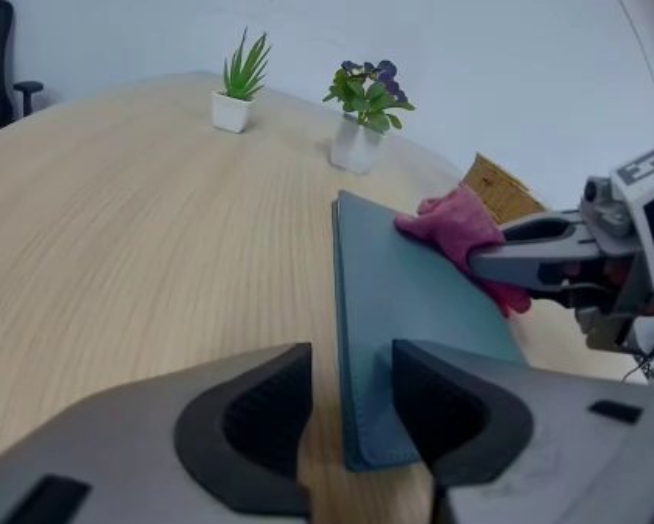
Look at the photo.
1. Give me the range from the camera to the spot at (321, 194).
24.8 centimetres.
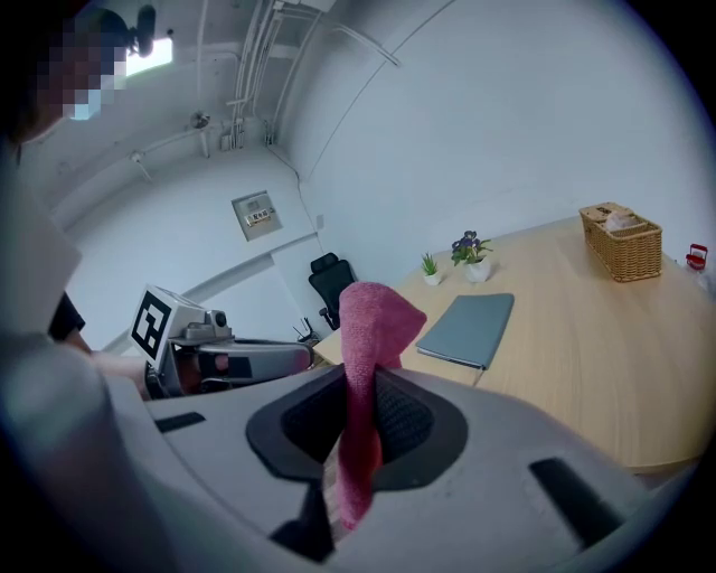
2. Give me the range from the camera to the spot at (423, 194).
106.4 centimetres.
